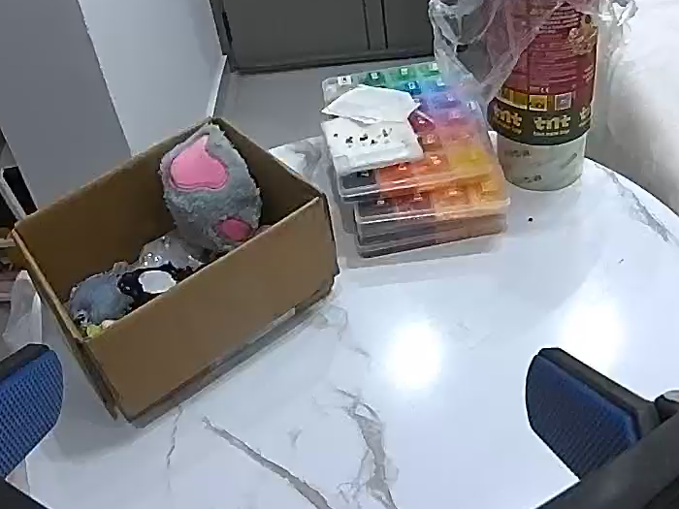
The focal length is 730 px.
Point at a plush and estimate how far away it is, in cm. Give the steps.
Pixel: (210, 187)
Opposite edges: (170, 210), (249, 172)
Size in pixels = sqrt((249 - 170)^2 + (210 - 172)^2) = 88 px
Physical size: about 6.7 cm
Distance = focal length * physical size / size in pixels = 730 * 6.7 / 88 = 55.6 cm
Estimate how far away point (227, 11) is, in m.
2.183
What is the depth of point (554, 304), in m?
0.525
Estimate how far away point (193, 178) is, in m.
0.547
